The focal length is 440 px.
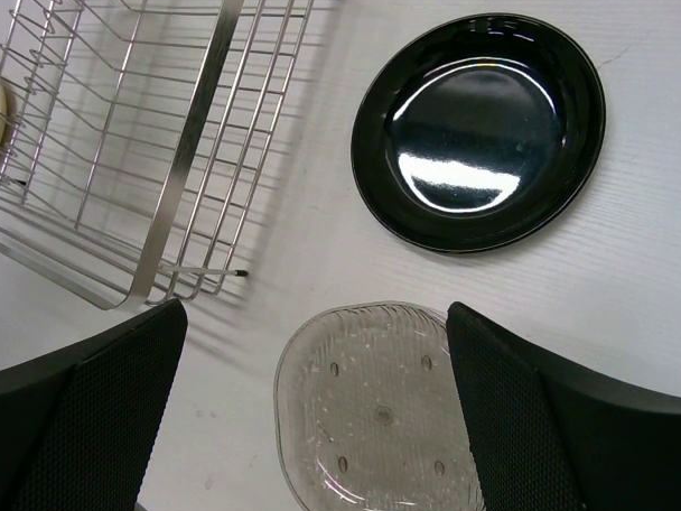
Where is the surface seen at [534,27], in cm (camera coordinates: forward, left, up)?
(25.7, -11.3, 13.3)

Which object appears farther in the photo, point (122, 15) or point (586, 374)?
point (122, 15)

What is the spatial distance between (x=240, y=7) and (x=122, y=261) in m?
0.275

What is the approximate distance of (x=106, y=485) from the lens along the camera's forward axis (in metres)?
0.097

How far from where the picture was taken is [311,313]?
1.056 ft

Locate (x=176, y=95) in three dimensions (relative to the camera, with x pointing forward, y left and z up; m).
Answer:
(0.418, 0.157, 0.153)

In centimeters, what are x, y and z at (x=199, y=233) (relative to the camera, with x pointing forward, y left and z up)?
(35.1, 11.3, 1.7)

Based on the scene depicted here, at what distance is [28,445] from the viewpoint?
0.236 ft

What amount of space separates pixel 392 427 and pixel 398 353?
4.8 centimetres

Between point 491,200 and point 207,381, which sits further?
point 207,381

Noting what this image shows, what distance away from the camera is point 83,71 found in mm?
493

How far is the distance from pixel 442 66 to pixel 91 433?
280 millimetres

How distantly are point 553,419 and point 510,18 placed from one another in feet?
0.851

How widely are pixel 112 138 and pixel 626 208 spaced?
1.507 ft

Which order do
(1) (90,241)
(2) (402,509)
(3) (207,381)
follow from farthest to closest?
(1) (90,241) > (3) (207,381) > (2) (402,509)

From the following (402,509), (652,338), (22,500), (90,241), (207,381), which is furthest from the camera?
(90,241)

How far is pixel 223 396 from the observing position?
1.140ft

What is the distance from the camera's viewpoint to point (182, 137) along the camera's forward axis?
0.803 ft

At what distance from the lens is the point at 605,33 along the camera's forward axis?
259 mm

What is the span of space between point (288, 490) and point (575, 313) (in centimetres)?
22.7

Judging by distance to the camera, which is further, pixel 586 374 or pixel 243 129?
pixel 243 129

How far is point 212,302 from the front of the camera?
0.366m

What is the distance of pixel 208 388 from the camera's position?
0.356 m
